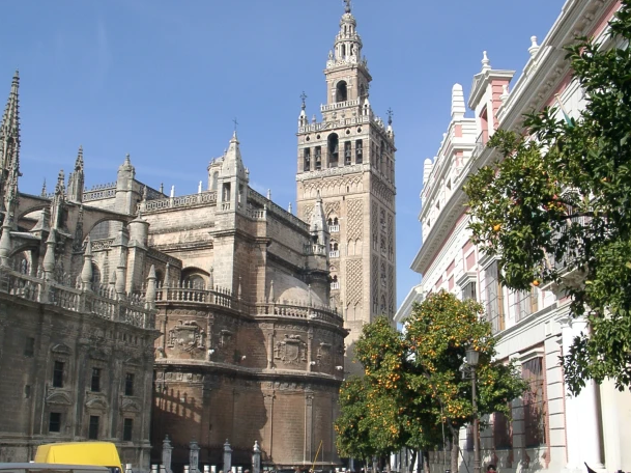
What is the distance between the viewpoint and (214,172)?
60008mm

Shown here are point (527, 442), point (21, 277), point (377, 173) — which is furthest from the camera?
point (377, 173)

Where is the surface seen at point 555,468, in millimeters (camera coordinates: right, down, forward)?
(5217, 5025, 16770)

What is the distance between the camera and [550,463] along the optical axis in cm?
1716

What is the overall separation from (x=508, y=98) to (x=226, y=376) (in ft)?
93.2

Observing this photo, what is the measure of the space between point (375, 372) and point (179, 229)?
102 ft

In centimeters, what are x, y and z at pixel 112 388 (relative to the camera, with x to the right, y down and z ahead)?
(-847, 633, 3250)

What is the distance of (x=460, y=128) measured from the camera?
26496mm

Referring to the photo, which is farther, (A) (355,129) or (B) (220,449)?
(A) (355,129)

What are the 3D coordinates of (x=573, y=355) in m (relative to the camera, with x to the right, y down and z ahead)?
(3.40, 1.56, 10.21)

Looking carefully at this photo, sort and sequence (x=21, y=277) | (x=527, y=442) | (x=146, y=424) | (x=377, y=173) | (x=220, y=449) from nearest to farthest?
(x=527, y=442) → (x=21, y=277) → (x=146, y=424) → (x=220, y=449) → (x=377, y=173)

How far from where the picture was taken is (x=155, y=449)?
40.9m

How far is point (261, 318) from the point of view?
46.9m

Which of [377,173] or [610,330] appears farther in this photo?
[377,173]

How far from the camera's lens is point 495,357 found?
2173 centimetres

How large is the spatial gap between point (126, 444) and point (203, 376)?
9877 millimetres

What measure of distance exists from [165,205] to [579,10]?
40004mm

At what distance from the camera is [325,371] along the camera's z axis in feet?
160

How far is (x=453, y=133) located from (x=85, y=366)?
17.0m

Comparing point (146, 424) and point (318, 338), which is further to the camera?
point (318, 338)

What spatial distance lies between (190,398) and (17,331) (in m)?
15.3

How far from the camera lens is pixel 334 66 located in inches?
3116

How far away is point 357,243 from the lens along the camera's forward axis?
71.5m
